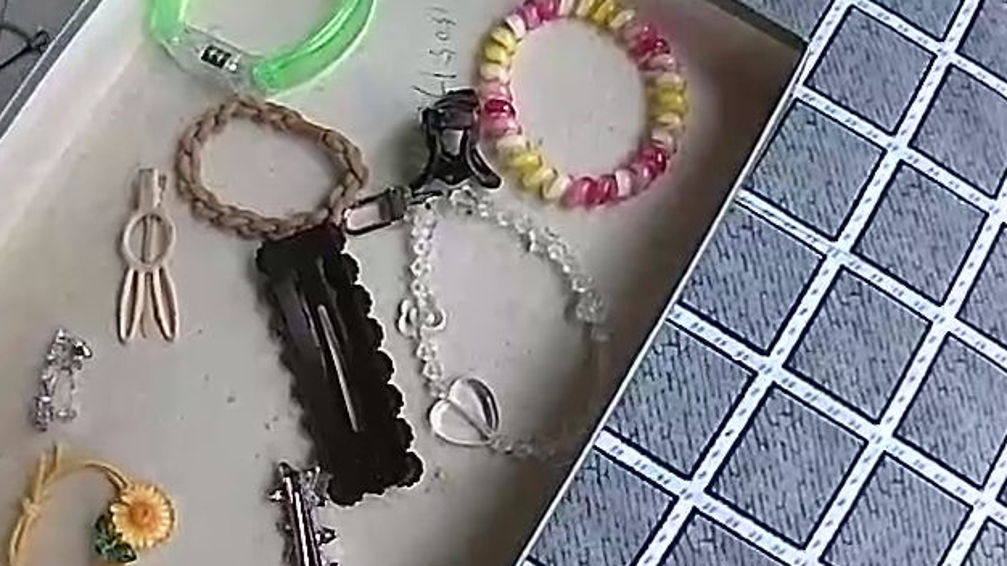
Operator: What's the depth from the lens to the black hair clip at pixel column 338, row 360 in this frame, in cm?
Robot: 28.3 cm
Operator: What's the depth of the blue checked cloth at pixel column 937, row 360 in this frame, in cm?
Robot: 28.3 cm
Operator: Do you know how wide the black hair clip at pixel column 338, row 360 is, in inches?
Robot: 1.1 in
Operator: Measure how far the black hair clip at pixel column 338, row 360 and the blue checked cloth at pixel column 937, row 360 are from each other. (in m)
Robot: 0.179 m
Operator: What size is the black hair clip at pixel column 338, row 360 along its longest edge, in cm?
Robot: 7.9 cm
